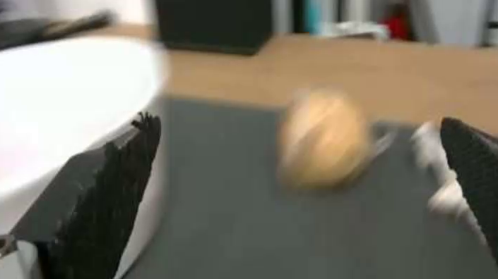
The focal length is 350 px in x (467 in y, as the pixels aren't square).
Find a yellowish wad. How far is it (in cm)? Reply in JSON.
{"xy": [323, 139], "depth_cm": 29.0}
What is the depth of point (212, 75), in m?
0.535
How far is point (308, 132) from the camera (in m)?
0.291
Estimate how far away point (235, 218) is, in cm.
28.9
